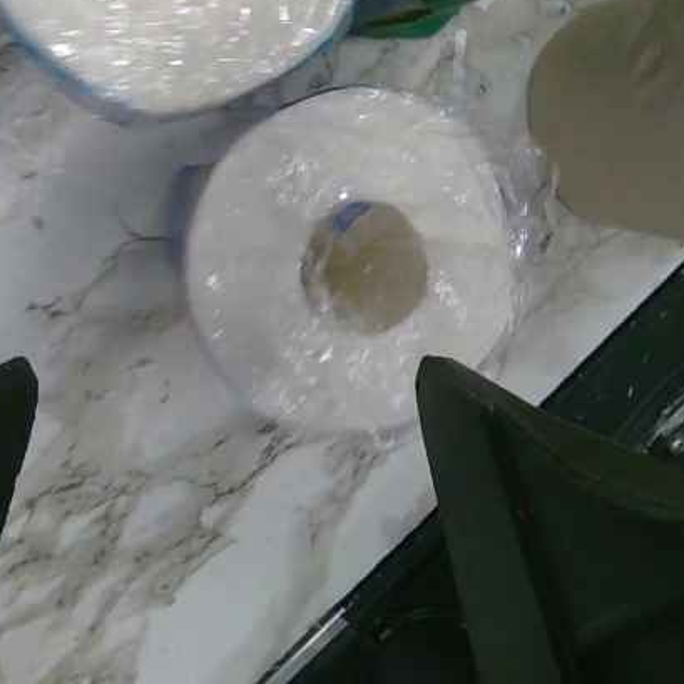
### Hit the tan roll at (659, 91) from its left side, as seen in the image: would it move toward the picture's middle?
no

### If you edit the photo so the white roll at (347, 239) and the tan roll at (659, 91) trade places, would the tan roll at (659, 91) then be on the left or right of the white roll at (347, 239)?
left

